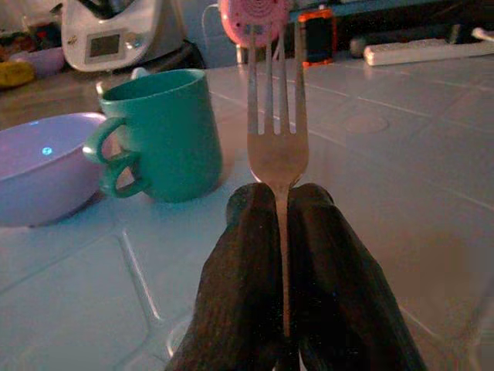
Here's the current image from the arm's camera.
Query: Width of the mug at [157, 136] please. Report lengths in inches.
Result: 3.6 inches.
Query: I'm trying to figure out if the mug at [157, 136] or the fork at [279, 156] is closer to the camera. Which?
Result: The fork.
